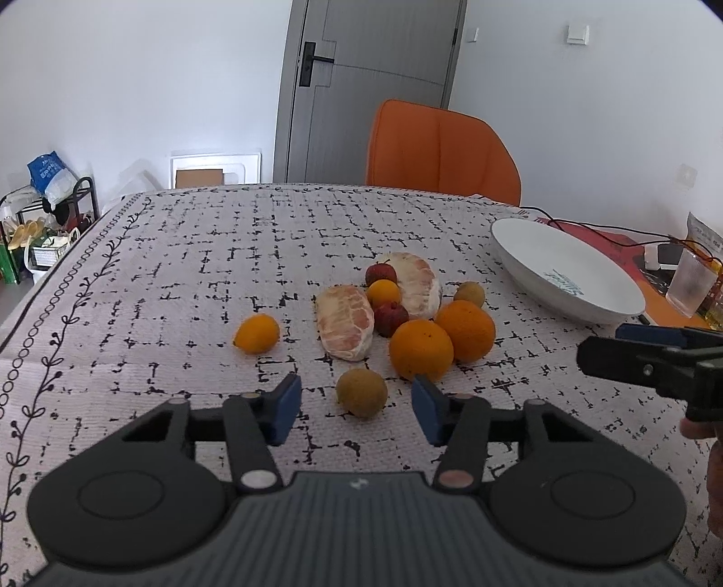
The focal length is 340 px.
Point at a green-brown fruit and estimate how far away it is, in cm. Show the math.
Position in the image: (360, 388)
Edges: (341, 376), (383, 407)
Size in pixels = √((383 − 341)² + (407 − 376)²) = 52 px
Actual size ≈ 2.8 cm
Depth = focal length × actual size / size in pixels = 340 × 2.8 / 52 = 18.3 cm
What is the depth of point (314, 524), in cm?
4.7
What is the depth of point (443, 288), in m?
0.303
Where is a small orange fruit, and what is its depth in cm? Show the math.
Position in the image: (420, 349)
Edges: (388, 348), (453, 351)
Size in pixels = √((453 − 388)² + (351 − 348)²) = 65 px
Actual size ≈ 3.9 cm
Depth = focal length × actual size / size in pixels = 340 × 3.9 / 65 = 20.4 cm
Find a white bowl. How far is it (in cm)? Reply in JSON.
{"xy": [565, 274], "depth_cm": 36.7}
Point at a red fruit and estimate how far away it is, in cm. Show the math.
Position in the image: (377, 272)
Edges: (365, 275), (395, 272)
Size in pixels = √((395 − 365)² + (275 − 272)²) = 30 px
Actual size ≈ 2.5 cm
Depth = focal length × actual size / size in pixels = 340 × 2.5 / 30 = 28.3 cm
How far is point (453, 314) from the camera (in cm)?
21.5
